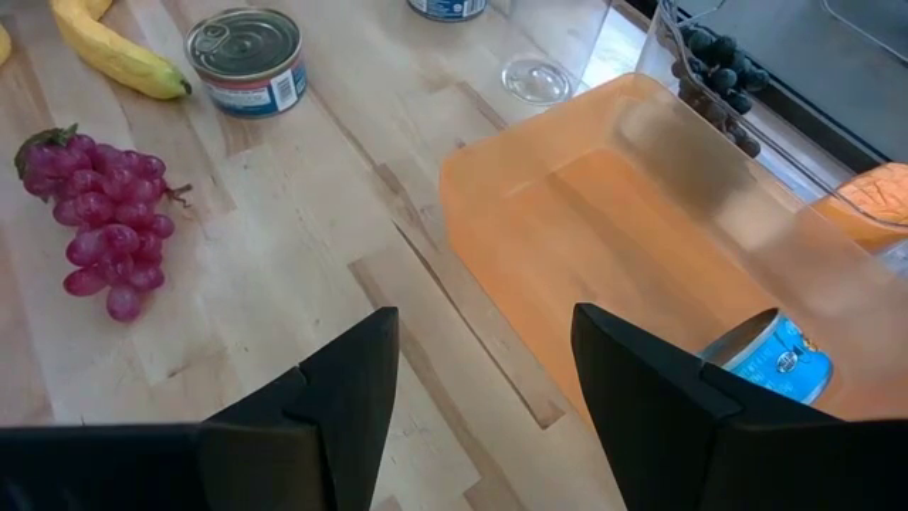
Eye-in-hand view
By how much should the gripper move forward to bring its tips level with the tin can at pixel (244,43)? Tell me briefly.

Roughly 29.0 centimeters.

My fingers vs the tin can at pixel (244,43): how far apart, left to right? Tell me briefly.

Just about 17.0 centimeters left.

